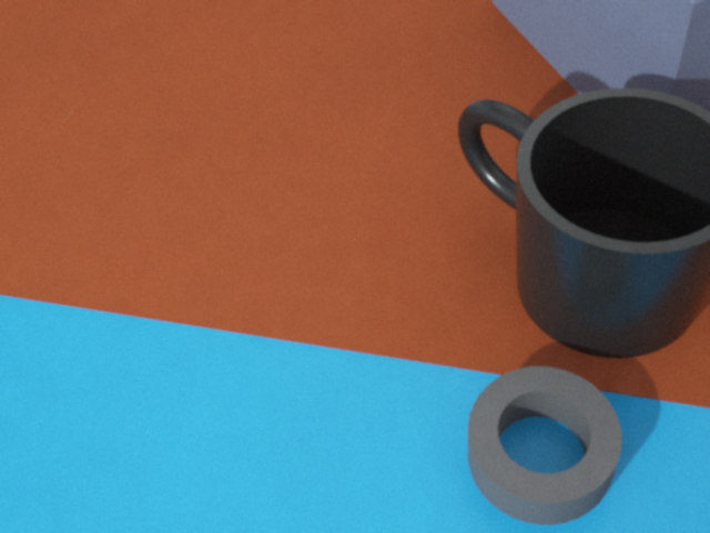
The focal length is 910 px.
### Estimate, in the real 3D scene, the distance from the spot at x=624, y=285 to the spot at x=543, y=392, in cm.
around 4.8 centimetres

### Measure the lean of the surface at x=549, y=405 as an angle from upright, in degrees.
around 0 degrees

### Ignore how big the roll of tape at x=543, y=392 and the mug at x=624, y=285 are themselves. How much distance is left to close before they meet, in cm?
around 2.0 centimetres

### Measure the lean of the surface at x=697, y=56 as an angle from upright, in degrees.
around 0 degrees

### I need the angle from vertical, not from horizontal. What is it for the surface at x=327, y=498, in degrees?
around 90 degrees

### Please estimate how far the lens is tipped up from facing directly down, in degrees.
around 38 degrees

